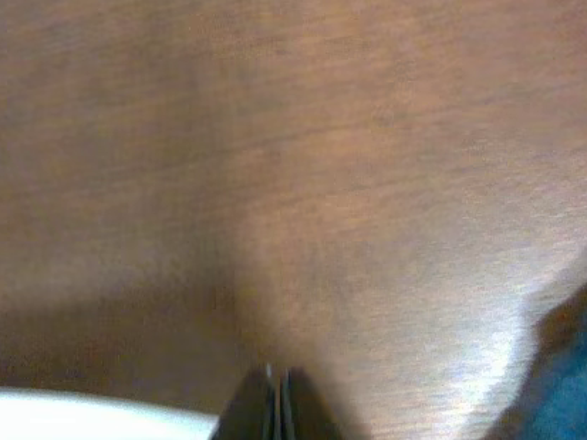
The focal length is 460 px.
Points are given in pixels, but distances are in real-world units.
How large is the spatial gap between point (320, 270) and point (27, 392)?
10.8 centimetres

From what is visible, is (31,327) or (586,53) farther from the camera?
(31,327)

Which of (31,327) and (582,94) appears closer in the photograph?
(582,94)

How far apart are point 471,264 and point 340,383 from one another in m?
0.053

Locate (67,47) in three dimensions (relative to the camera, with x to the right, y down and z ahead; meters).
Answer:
(-0.068, -0.052, 0.135)

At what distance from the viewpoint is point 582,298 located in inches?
5.15

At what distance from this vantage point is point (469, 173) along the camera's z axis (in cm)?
13.0

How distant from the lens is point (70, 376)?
149mm

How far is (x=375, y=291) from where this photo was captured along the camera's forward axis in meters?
0.137

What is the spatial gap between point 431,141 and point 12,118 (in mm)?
126

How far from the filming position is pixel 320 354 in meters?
0.141

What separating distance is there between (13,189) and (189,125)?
0.061 meters

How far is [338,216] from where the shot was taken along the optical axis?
0.135 m

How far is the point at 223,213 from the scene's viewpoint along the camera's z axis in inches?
5.42

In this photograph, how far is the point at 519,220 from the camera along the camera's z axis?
130 millimetres

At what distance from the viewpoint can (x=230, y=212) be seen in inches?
5.41

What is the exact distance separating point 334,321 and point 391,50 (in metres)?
0.079

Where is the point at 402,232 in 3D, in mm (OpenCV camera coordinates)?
(31, 4, 134)

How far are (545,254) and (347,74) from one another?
0.245 feet

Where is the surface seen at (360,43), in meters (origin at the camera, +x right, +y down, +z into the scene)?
(0.018, -0.049, 0.128)
